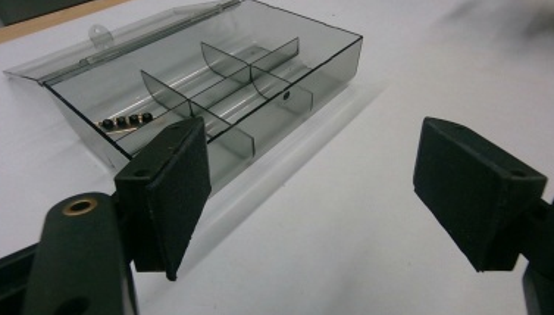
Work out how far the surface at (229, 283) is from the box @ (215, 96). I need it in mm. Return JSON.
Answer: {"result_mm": 139}
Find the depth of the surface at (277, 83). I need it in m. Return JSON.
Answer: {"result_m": 0.249}
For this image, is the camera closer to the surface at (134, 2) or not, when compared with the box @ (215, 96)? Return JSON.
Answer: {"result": false}
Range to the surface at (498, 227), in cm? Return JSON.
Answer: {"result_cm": 7.3}
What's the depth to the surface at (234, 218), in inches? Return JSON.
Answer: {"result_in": 7.2}
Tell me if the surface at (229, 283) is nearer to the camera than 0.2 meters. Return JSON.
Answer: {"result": true}
